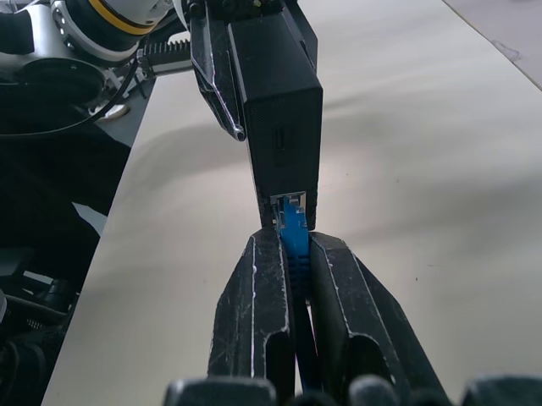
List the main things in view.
Gripper fingers, blue piece, black rectangular object, part of a robotic arm, pale tabletop
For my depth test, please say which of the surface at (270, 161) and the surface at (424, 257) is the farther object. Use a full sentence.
Of the surface at (270, 161) and the surface at (424, 257), the one farther from the camera is the surface at (424, 257).
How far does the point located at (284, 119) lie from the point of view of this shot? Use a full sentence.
Seen from the camera, the point located at (284, 119) lies at a depth of 80 millimetres.
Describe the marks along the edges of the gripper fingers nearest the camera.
Pale scuffs and scratches
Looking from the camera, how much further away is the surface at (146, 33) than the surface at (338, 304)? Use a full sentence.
With the surface at (338, 304) set to zero depth, the surface at (146, 33) sits at 197 millimetres.
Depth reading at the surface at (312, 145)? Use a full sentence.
The range from the camera to the surface at (312, 145) is 88 millimetres.
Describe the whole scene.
Black gripper fingers with scuffed edges reach in from the bottom and hold a small blue piece against a black rectangular object. Part of another robotic arm, in white and black with a yellow band, is at the upper left. A pale tabletop fills most of the background, with a dark, cluttered area off its left side.
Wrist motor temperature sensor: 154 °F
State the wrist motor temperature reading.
The wrist motor temperature reads 154 °F.
